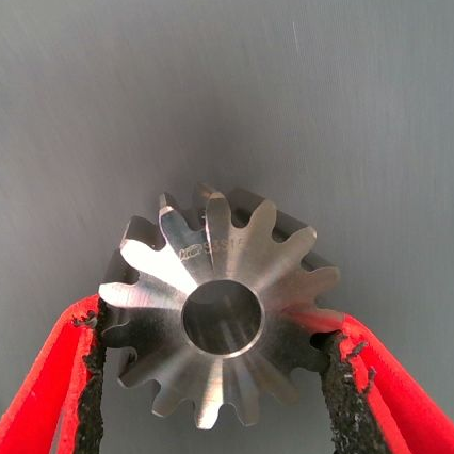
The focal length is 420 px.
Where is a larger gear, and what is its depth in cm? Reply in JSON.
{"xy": [219, 311], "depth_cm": 8.2}
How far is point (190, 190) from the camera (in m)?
0.144
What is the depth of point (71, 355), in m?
0.075
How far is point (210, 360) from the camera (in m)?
0.082
